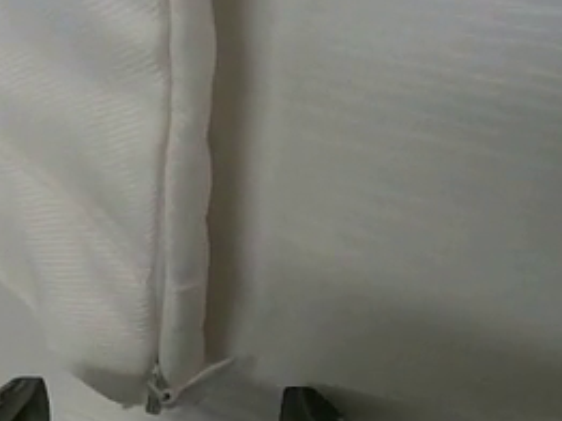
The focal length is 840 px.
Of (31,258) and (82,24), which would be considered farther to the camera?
(31,258)

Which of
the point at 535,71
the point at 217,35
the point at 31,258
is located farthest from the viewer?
the point at 31,258

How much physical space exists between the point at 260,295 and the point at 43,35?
2.26 inches

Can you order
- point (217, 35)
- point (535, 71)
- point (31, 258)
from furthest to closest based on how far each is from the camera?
point (31, 258) > point (217, 35) > point (535, 71)

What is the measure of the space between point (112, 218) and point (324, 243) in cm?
3.9

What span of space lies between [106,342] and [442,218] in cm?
6.8

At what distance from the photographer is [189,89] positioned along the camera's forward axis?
5.14 inches

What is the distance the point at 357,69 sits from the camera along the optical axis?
0.403ft

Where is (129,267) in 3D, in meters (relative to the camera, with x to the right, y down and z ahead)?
(-0.027, 0.010, 0.148)

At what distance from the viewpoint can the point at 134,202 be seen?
143 millimetres

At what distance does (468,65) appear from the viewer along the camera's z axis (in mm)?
115

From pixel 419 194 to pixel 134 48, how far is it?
4.8cm

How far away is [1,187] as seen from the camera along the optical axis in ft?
0.54

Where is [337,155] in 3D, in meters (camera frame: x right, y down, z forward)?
(0.008, -0.008, 0.129)

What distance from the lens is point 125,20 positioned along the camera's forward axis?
130 millimetres

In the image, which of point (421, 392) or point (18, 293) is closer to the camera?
point (421, 392)

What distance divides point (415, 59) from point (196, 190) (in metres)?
0.04

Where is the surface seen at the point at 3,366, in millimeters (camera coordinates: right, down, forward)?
(-68, 38, 198)

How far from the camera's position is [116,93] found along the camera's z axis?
0.450 ft

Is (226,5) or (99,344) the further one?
(99,344)

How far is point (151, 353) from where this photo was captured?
15.1 centimetres

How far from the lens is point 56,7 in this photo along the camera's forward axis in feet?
0.45
